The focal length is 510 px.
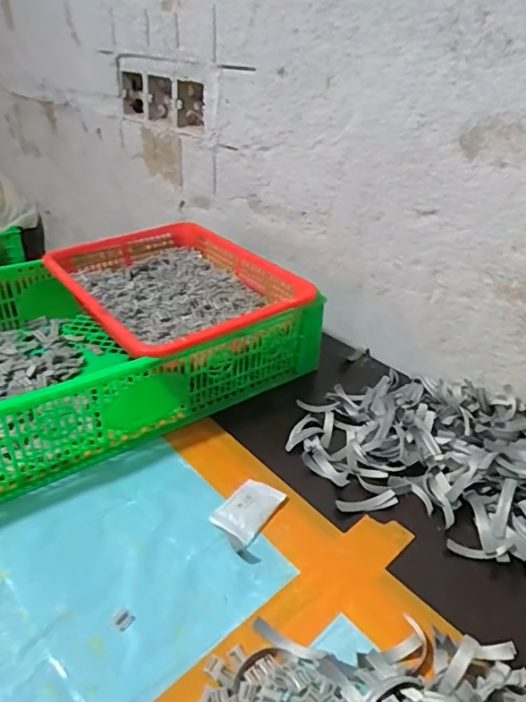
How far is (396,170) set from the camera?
0.574 m

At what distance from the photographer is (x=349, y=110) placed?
0.599 metres

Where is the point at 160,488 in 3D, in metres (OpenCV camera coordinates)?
(-0.093, 0.124, 0.465)

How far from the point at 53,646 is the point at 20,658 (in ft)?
0.067

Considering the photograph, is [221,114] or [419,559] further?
[221,114]

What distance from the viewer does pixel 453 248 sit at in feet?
1.829

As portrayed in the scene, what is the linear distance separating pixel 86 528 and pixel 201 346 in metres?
0.191

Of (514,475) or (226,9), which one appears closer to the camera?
(514,475)

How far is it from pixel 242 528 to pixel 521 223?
38.5 cm

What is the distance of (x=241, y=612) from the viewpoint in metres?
0.371

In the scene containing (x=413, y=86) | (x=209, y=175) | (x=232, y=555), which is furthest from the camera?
(x=209, y=175)

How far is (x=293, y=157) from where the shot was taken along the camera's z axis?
682 mm

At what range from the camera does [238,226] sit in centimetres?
82.3

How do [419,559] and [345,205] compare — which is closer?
[419,559]

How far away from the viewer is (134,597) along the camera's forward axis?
0.375 m

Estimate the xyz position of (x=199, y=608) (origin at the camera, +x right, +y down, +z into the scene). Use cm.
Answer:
(-4.6, 18.7, 37.4)

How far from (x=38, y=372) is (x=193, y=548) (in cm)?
27.9

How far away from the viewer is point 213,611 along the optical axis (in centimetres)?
37.3

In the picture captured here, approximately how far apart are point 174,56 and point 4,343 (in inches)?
20.92

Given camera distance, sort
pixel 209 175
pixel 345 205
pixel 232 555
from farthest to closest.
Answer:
1. pixel 209 175
2. pixel 345 205
3. pixel 232 555

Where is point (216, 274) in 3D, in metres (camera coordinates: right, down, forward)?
(-0.062, -0.102, 0.689)

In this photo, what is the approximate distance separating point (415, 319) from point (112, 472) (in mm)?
387

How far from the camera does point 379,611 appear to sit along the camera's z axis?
383 mm
